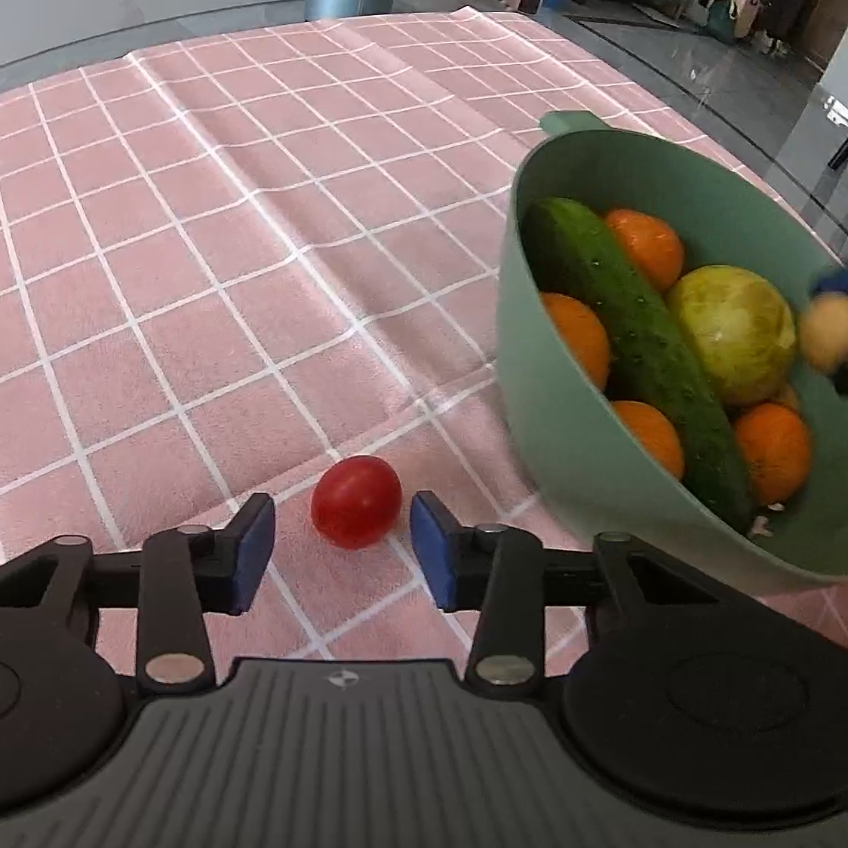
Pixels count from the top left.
Give me the range from the camera to the small round red tomato.

161 mm

depth from camera for the dark green cucumber

181 mm

What gripper opening do I need for the small round red tomato?

29 mm

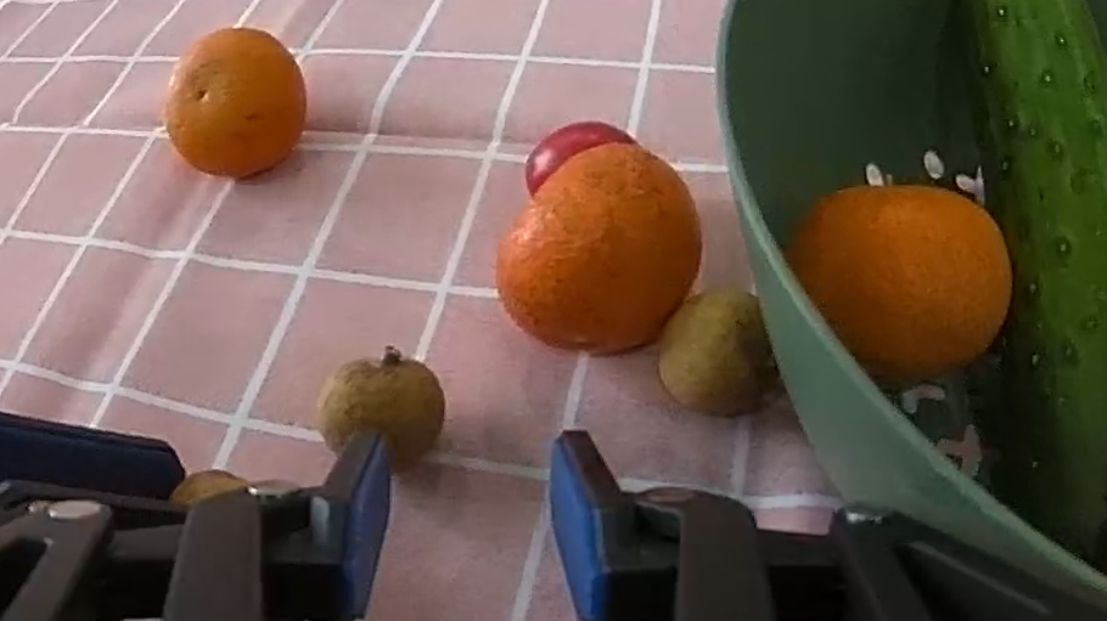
Give me the range from the camera to the cucumber.

140 mm

depth from camera for the bowl @ 833,82

191 mm

What gripper opening do I need for the orange @ 603,252?

37 mm

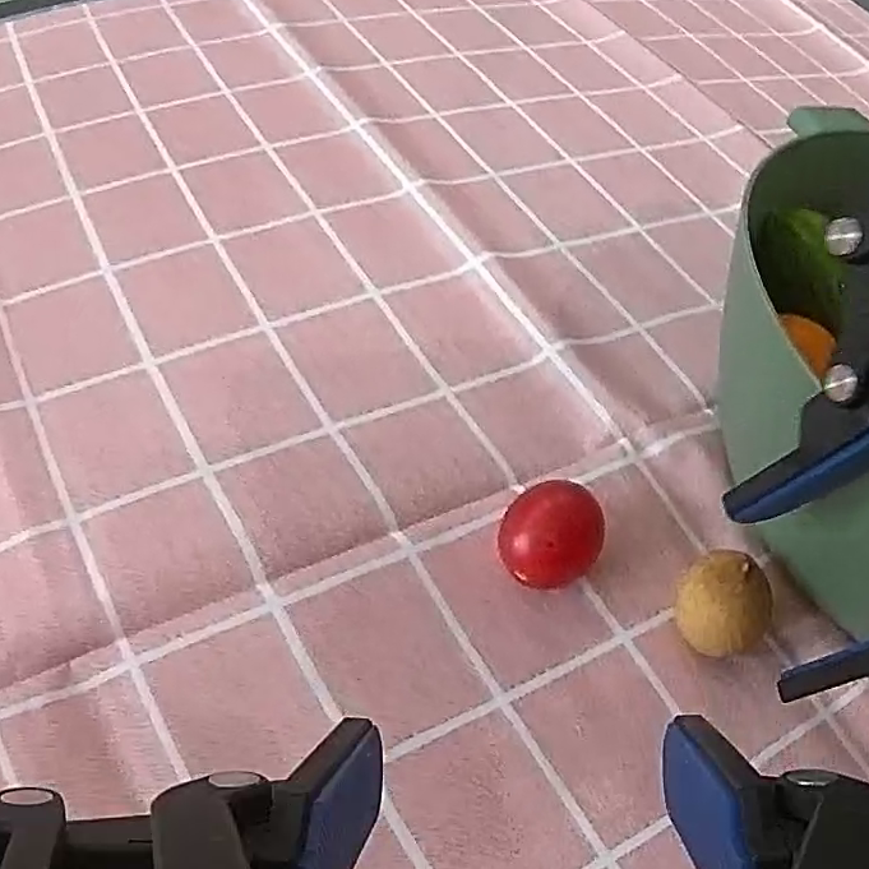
Give me the range from the camera to the small round red tomato.

239 mm

depth from camera for the small round tan fruit @ 724,595

236 mm

What gripper opening do I need for the small round tan fruit @ 724,595?

26 mm

